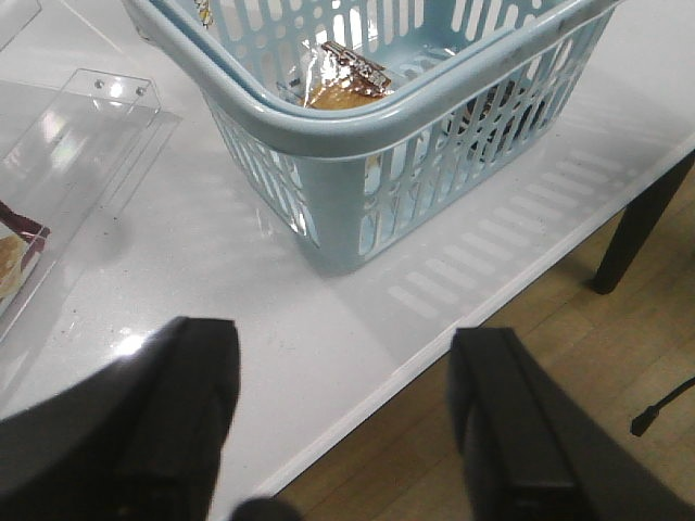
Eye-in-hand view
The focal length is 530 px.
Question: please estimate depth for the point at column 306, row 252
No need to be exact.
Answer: 42 cm

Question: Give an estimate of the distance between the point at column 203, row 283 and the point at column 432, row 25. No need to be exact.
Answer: 34 cm

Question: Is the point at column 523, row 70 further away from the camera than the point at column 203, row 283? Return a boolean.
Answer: false

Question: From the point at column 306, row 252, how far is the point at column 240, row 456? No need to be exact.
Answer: 15 cm

